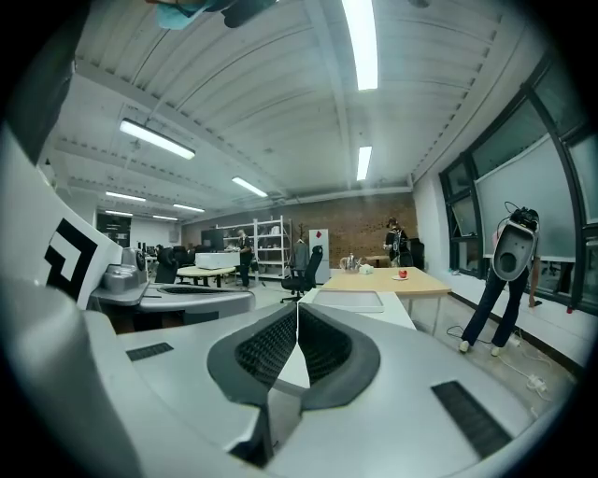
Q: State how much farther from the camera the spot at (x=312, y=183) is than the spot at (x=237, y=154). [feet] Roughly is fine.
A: 5 feet
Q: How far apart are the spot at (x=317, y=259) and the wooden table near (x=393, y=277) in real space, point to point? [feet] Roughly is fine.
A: 5 feet
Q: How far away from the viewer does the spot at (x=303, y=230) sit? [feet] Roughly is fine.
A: 15 feet
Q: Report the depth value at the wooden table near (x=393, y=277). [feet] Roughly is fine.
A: 4 feet
